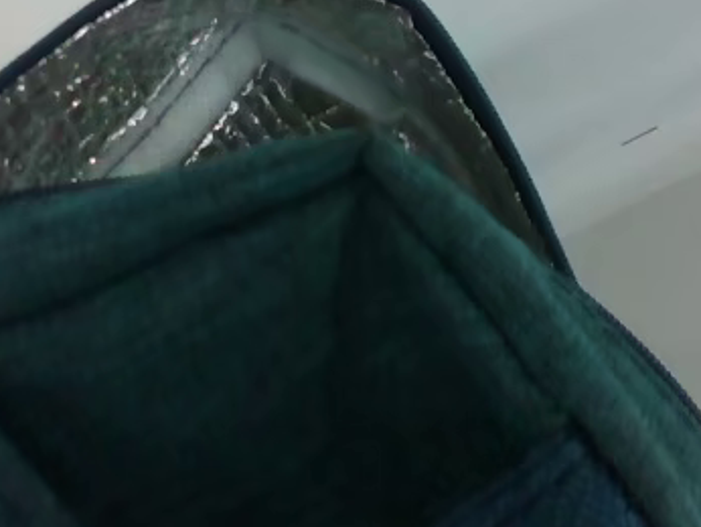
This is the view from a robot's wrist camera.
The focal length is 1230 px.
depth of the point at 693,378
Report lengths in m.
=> 1.67
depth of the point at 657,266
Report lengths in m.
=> 1.68
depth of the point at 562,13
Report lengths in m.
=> 0.90
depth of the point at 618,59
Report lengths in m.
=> 1.06
